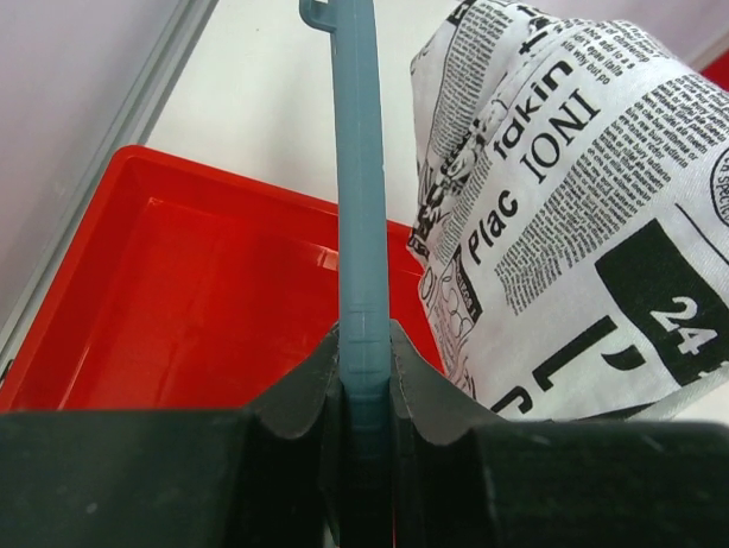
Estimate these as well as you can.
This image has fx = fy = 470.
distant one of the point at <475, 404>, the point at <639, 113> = point at <639, 113>
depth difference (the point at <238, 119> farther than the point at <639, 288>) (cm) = 37.0
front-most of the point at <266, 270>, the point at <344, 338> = point at <344, 338>
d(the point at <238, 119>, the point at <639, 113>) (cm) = 46.6
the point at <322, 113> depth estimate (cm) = 58.2
